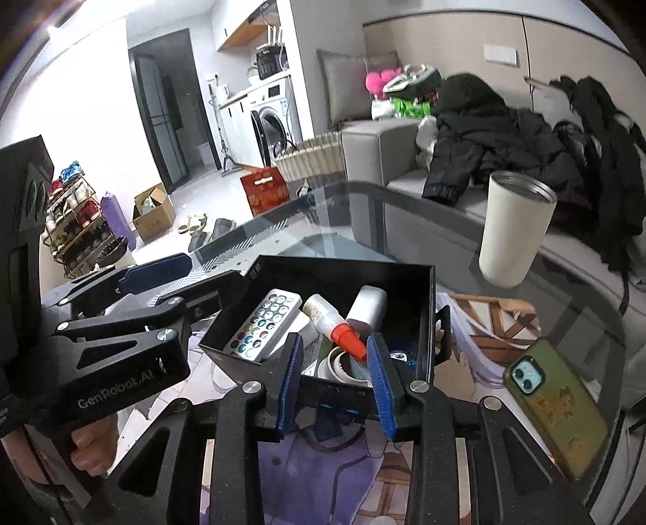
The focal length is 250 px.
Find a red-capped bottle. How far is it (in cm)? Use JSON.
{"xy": [329, 323], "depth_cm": 20.8}
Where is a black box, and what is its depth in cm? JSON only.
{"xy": [343, 273], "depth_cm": 23.5}
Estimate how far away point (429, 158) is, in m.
0.762
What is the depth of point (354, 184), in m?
0.578
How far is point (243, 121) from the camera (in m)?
1.913
